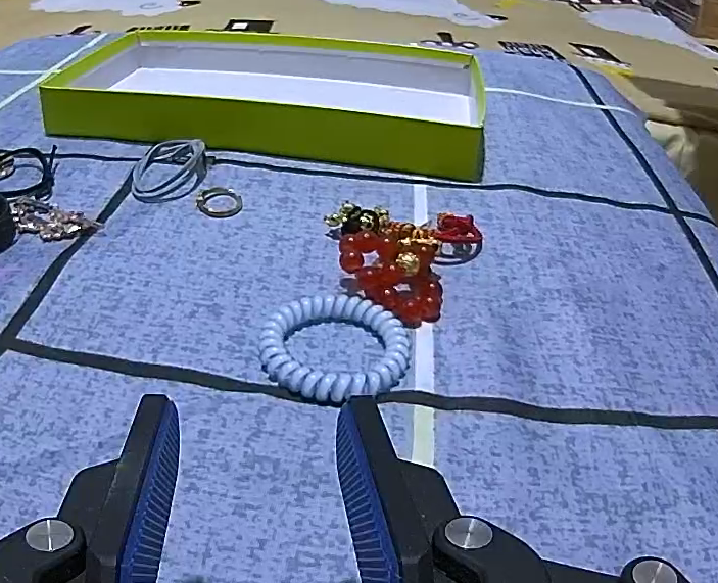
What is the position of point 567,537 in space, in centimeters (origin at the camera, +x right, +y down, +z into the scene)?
(6.4, 7.3, 17.2)

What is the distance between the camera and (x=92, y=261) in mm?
256

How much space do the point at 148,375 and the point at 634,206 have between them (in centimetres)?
28.1

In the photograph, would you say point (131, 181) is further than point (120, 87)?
No

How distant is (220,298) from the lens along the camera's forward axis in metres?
0.249

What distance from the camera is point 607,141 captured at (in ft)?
1.361

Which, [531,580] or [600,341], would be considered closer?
[531,580]

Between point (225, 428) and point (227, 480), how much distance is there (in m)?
0.020

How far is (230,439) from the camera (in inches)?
7.48

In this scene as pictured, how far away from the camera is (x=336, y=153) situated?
34.9 centimetres

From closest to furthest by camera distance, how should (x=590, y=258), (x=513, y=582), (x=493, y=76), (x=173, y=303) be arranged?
1. (x=513, y=582)
2. (x=173, y=303)
3. (x=590, y=258)
4. (x=493, y=76)

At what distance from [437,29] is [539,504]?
0.882m

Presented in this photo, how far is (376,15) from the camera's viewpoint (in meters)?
0.967

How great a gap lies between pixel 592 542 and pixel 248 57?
1.404ft

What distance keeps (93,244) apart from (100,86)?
221 mm

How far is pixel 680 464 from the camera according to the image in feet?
0.640

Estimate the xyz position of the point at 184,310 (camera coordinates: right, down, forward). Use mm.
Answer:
(-68, 8, 241)

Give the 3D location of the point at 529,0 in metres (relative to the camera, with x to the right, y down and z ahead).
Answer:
(0.388, -0.613, 1.222)

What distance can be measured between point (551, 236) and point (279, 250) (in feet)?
0.445

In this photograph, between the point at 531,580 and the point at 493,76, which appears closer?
the point at 531,580

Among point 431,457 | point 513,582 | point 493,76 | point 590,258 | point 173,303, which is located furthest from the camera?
point 493,76

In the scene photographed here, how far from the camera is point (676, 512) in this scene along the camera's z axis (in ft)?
0.588

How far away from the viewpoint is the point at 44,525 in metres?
0.073
